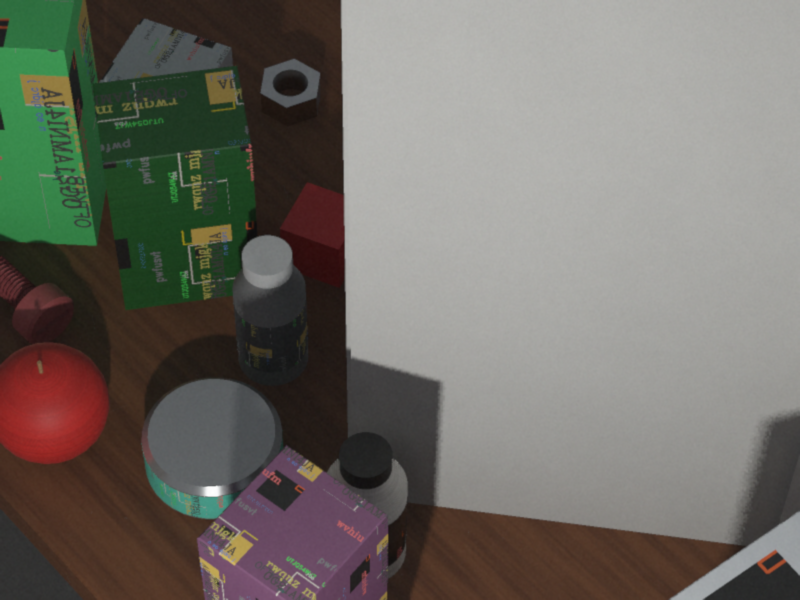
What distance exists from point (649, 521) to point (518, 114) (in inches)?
14.61

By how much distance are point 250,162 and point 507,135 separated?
0.308 meters

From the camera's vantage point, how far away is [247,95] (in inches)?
60.35

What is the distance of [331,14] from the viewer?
5.178ft

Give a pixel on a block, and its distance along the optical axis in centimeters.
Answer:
(317, 234), 141.1 centimeters

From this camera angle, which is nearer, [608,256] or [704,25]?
[704,25]

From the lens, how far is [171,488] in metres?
1.314

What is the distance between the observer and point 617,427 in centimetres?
124.4

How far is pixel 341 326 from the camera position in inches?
55.90

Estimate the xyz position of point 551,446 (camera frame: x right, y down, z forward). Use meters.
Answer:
(0.087, 0.084, 1.270)

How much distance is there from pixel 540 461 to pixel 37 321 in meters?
0.334

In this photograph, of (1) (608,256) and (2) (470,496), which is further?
(2) (470,496)

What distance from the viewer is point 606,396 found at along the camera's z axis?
1.220 meters

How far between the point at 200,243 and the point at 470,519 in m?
0.242

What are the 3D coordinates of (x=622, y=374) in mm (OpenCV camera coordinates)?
(121, 41, 1201)

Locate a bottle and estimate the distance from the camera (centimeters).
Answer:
(270,313), 133.1 centimeters

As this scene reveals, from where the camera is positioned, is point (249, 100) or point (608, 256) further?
point (249, 100)

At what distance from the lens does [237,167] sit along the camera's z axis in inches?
52.26

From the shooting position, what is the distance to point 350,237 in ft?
3.725
